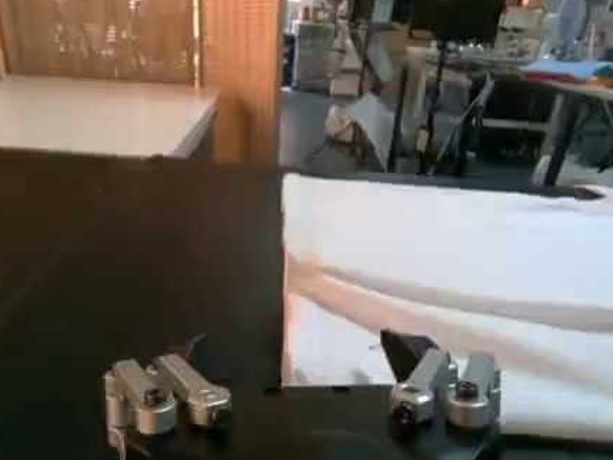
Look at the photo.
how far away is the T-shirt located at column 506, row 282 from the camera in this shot Approximately 353 millimeters.
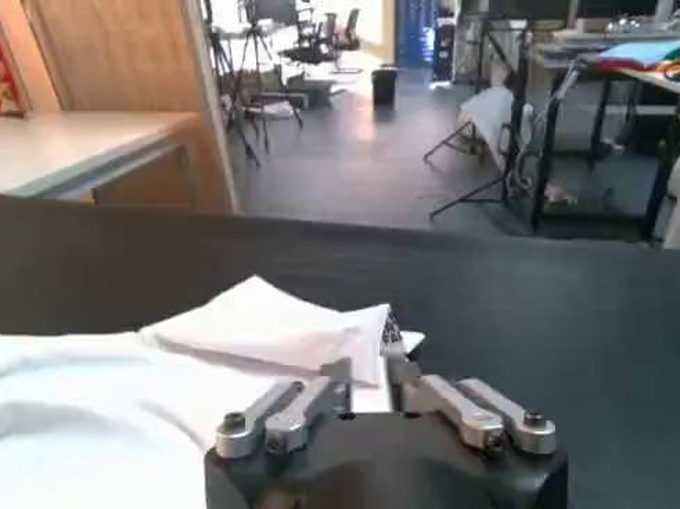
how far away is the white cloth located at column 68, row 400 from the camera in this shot Approximately 297 millimeters.
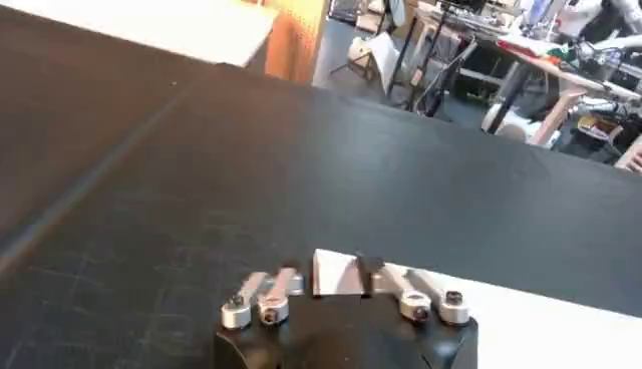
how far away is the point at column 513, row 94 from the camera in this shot Approximately 2242 millimeters.
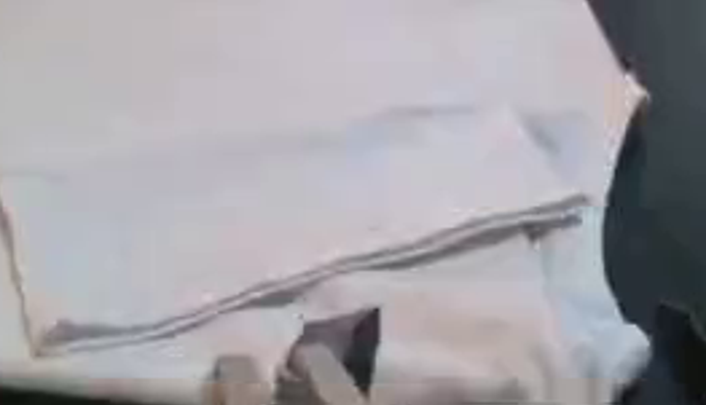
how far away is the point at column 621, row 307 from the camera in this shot Approximately 270 millimeters.
